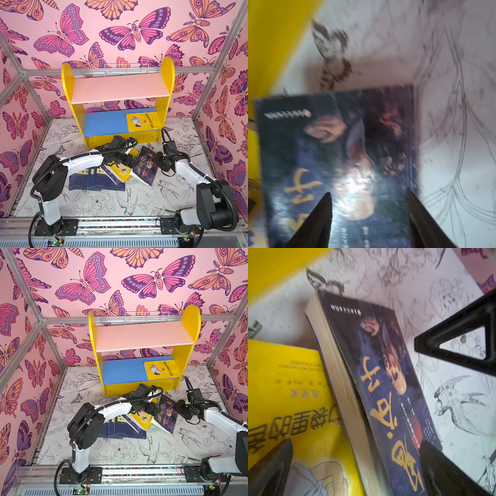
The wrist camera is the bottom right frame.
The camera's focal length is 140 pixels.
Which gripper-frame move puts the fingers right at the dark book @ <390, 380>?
About 42 mm right, 4 mm up and 77 mm forward.

